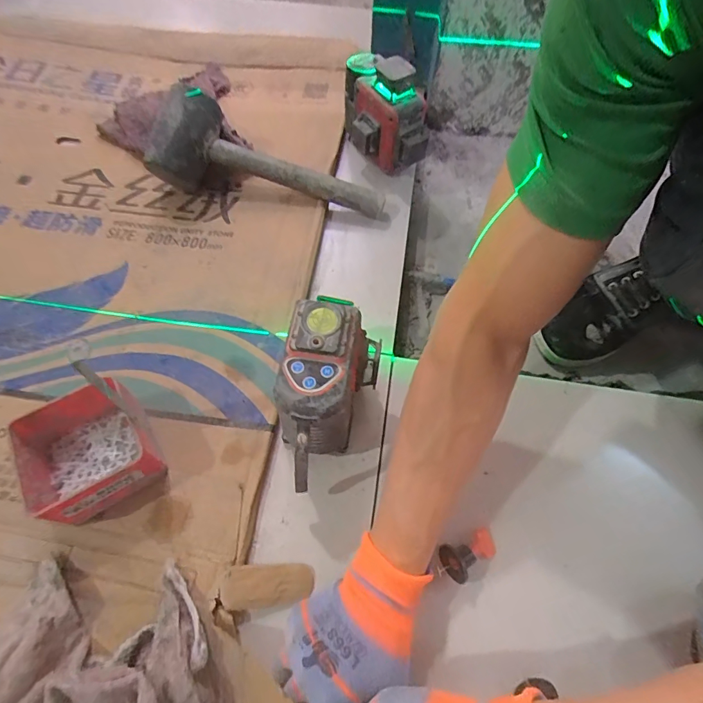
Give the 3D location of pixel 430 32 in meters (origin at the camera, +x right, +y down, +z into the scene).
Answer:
(0.117, -0.471, 0.599)

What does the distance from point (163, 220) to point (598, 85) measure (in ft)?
1.690

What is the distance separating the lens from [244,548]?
1.184 feet

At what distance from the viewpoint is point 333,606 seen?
315 mm

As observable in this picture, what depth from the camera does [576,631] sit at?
0.346 m

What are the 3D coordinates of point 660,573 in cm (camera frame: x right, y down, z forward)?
(28.3, 20.3, 36.7)

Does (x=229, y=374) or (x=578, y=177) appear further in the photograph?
(x=229, y=374)

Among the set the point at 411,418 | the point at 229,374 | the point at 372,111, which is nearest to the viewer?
the point at 411,418

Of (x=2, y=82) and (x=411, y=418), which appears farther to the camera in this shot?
(x=2, y=82)

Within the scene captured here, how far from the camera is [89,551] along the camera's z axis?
0.362 metres

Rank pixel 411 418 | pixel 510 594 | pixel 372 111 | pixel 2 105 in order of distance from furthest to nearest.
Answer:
pixel 2 105 > pixel 372 111 > pixel 510 594 > pixel 411 418

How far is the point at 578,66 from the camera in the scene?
198 mm

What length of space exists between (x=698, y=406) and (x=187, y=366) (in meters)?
0.563

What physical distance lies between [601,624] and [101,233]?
695 mm

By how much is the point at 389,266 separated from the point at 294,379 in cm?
25.4

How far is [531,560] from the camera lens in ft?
1.215

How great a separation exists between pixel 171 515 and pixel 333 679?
0.656ft

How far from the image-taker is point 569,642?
0.342m

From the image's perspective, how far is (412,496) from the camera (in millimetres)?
314

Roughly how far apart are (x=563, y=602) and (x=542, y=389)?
8.01 inches

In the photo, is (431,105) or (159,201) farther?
(431,105)

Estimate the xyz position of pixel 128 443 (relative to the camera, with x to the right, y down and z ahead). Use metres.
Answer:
(-0.223, 0.091, 0.404)

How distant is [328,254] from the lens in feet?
1.722
